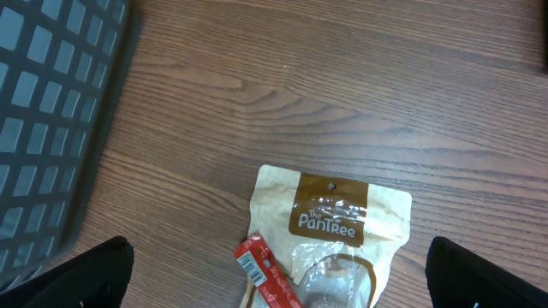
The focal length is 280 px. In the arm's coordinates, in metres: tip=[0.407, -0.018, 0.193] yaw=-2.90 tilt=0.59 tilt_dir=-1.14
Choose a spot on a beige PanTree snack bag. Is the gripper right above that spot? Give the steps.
Beige PanTree snack bag: pixel (330, 222)
Where the gripper would land: (297, 209)
Gap right in the image ≈ 0.032 m
Gap up in the image ≈ -0.012 m
Image right, in the arm's axes = (cos(yaw), sin(yaw)) = (cos(-2.90), sin(-2.90)) = (-0.971, -0.239)
Image up, in the arm's axes = (-sin(yaw), cos(yaw)) = (0.239, -0.971)
Move = gap right × image right + gap up × image up = 0.032 × (-0.971, -0.239) + (-0.012) × (0.239, -0.971) = (-0.034, 0.004) m
New position = tip + move = (0.407, -0.018) + (-0.034, 0.004) = (0.373, -0.014) m
Length of the move = √((-0.034)² + 0.004²) = 0.034 m
Lined up (within 0.02 m)? 0.034 ≥ 0.02, so no
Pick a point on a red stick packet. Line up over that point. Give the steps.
Red stick packet: pixel (253, 255)
Where the gripper would land: (297, 209)
Gap right in the image ≈ -0.043 m
Gap up in the image ≈ -0.046 m
Image right, in the arm's axes = (cos(yaw), sin(yaw)) = (cos(-2.90), sin(-2.90)) = (-0.971, -0.239)
Image up, in the arm's axes = (-sin(yaw), cos(yaw)) = (0.239, -0.971)
Move = gap right × image right + gap up × image up = -0.043 × (-0.971, -0.239) + (-0.046) × (0.239, -0.971) = (0.031, 0.055) m
New position = tip + move = (0.407, -0.018) + (0.031, 0.055) = (0.438, 0.037) m
Length of the move = √(0.031² + 0.055²) = 0.063 m
Lined up to begin with (within 0.02 m)? 0.063 ≥ 0.02, so no
